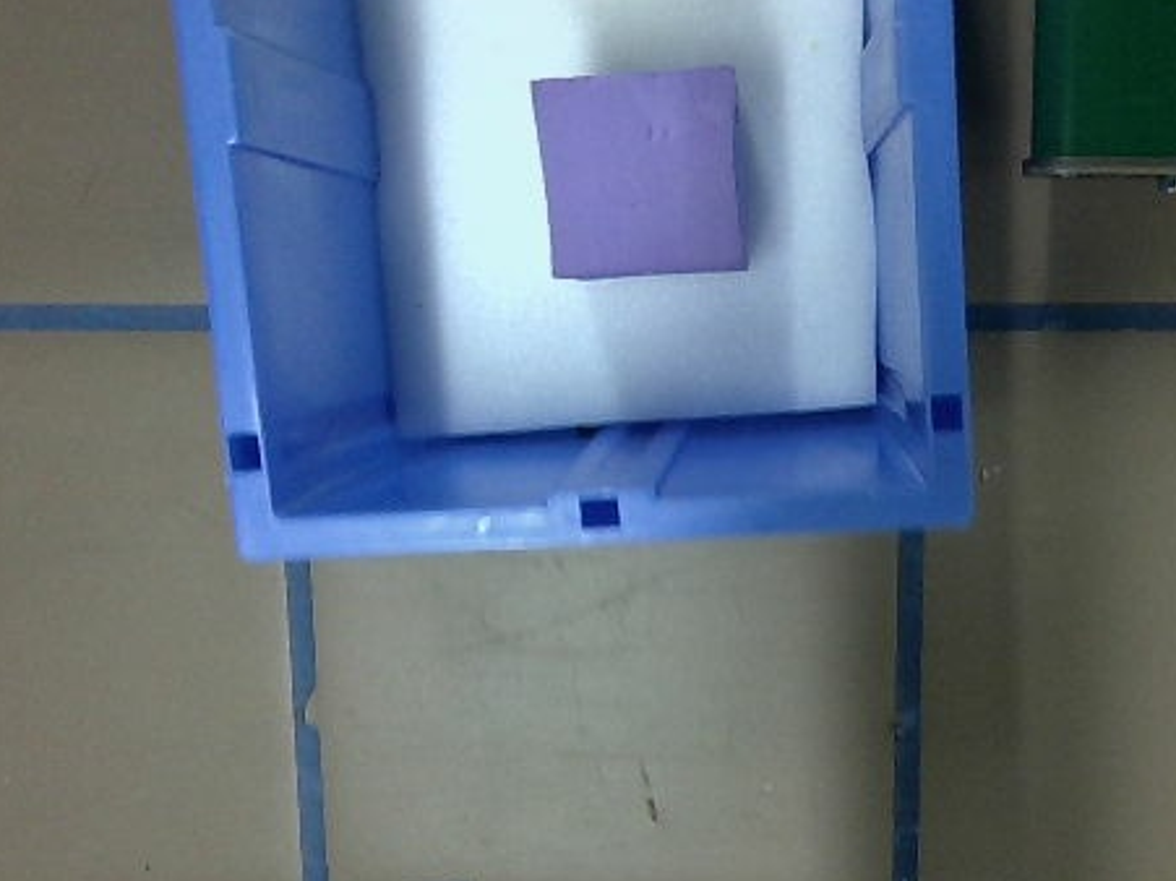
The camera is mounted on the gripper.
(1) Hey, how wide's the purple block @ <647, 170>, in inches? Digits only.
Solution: 2.0
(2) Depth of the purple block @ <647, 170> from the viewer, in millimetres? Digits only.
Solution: 319
